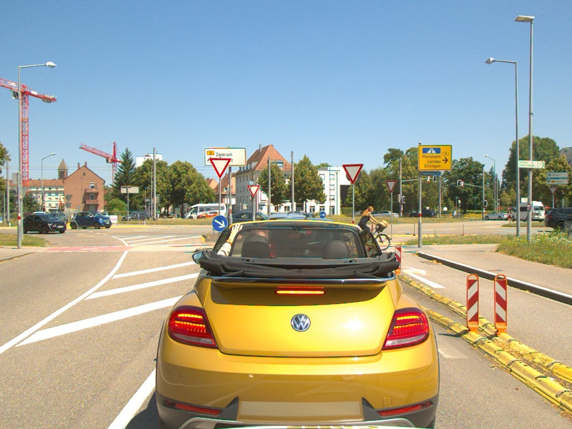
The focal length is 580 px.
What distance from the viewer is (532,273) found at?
44.4ft

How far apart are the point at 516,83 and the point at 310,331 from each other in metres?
33.0

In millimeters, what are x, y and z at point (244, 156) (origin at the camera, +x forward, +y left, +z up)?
(25579, 1847, 2468)

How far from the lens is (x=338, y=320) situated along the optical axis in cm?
330

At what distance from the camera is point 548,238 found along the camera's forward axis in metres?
19.6

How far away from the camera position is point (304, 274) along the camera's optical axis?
3.55m

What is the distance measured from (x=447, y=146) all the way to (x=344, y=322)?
23.5 m

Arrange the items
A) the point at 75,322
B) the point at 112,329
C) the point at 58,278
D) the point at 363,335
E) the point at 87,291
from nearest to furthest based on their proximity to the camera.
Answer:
the point at 363,335, the point at 112,329, the point at 75,322, the point at 87,291, the point at 58,278

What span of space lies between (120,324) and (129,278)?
20.0ft

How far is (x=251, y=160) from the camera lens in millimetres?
26035

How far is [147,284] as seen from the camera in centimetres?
1269

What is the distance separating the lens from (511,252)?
19.3 meters

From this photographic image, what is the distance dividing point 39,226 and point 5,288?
34325 millimetres

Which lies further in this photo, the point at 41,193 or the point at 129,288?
the point at 41,193

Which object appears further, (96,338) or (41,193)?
(41,193)

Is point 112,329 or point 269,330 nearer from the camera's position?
point 269,330

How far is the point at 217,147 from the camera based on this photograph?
83.5 ft

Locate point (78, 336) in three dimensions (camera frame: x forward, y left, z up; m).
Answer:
(7.24, 2.57, -1.45)

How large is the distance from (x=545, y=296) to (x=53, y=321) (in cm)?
871

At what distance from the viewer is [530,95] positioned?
20663 mm

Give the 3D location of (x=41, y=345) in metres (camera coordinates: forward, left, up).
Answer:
(6.95, 2.91, -1.49)

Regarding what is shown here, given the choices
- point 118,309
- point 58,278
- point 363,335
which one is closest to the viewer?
point 363,335

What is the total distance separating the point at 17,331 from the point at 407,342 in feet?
20.3
